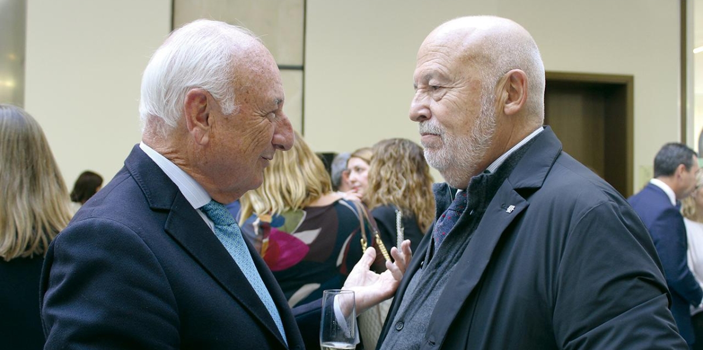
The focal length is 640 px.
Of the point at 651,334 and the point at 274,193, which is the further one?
the point at 274,193

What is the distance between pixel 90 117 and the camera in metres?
6.27

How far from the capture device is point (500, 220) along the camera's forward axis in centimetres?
147

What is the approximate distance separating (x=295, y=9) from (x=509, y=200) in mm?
5429

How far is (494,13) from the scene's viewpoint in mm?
6664

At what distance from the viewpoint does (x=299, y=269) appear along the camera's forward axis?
2.72m

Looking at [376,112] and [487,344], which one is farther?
[376,112]

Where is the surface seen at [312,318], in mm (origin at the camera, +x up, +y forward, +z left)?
(-442, 1977, 120)

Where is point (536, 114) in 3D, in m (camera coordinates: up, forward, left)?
(0.16, 1.68, -0.48)

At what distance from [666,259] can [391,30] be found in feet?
12.3

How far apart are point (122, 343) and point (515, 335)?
777mm

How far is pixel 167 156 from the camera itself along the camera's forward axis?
1.46 m

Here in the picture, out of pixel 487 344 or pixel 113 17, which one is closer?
pixel 487 344

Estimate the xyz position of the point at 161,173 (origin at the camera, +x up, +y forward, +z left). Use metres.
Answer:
(0.00, 1.42, 0.42)

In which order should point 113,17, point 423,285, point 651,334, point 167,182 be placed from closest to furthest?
point 651,334, point 167,182, point 423,285, point 113,17

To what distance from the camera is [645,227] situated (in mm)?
1377

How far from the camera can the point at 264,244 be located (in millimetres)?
2734

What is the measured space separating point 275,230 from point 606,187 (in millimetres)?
1624

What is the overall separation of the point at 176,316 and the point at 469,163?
0.85 m

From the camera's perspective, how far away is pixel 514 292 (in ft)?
4.44

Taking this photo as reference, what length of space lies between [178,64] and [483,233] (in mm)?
791

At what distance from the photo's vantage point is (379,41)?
6570 mm

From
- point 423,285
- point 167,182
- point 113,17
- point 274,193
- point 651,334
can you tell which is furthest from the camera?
point 113,17
